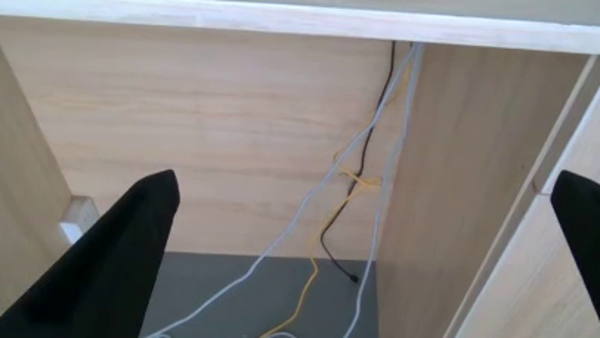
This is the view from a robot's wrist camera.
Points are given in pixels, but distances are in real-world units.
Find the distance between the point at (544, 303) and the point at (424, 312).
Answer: approximately 21.8 cm
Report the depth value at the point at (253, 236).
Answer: approximately 127.0 cm
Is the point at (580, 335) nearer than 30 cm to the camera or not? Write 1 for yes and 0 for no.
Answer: 0
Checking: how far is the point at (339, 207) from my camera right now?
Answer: approximately 115.9 cm
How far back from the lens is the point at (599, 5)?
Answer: approximately 29.3 cm
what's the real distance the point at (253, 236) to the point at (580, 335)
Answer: approximately 85.3 cm
